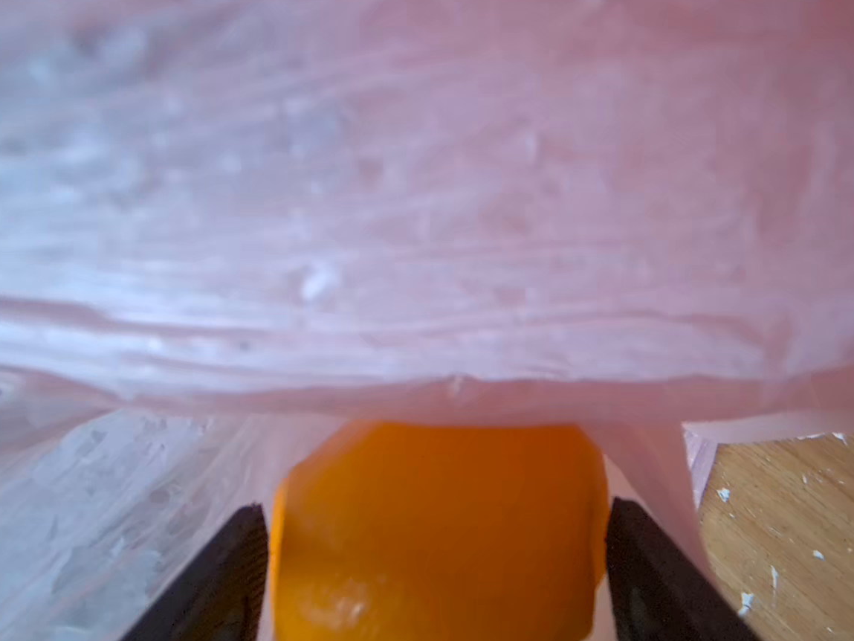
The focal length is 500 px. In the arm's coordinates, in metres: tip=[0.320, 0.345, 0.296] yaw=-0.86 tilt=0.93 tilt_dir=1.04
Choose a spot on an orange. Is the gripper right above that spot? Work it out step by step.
Orange: at (436, 578)
Where the gripper would land: (442, 532)
Gap right in the picture ≈ 0.005 m
Gap up in the picture ≈ -0.005 m
Picture right, in the arm's axes = (cos(yaw), sin(yaw)) = (cos(-0.86), sin(-0.86)) = (0.652, -0.758)
Picture up, in the arm's axes = (-sin(yaw), cos(yaw)) = (0.758, 0.652)
Move = gap right × picture right + gap up × picture up = 0.005 × (0.652, -0.758) + (-0.005) × (0.758, 0.652) = (-0.001, -0.007) m
Goal = tip + move = (0.320, 0.345) + (-0.001, -0.007) = (0.319, 0.338) m
Distance to move = √((-0.001)² + (-0.007)²) = 0.007 m
Lined up (within 0.02 m)? 0.007 < 0.02, so yes
